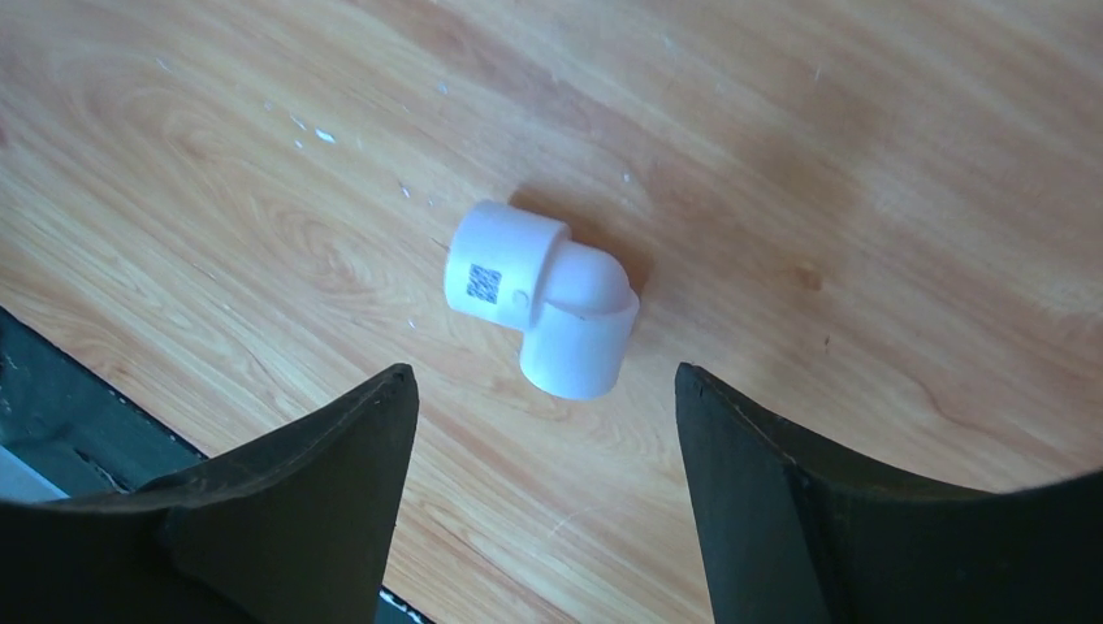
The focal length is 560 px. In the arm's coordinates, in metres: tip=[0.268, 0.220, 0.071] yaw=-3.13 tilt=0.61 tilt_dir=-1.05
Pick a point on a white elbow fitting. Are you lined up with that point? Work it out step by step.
White elbow fitting: at (530, 280)
Where the gripper would land if lowered straight down: (551, 342)
Offset right in the image ≈ -0.005 m
Offset up in the image ≈ 0.020 m
Image right, in the arm's axes = (cos(yaw), sin(yaw)) = (cos(-3.13), sin(-3.13)) = (-1.000, -0.012)
Image up, in the arm's axes = (-sin(yaw), cos(yaw)) = (0.012, -1.000)
Move = offset right × image right + offset up × image up = -0.005 × (-1.000, -0.012) + 0.020 × (0.012, -1.000) = (0.005, -0.020) m
Goal = tip + move = (0.268, 0.220) + (0.005, -0.020) = (0.273, 0.200) m
Distance to move = √(0.005² + (-0.020)²) = 0.021 m
Lined up (within 0.02 m)? 0.021 ≥ 0.02, so no
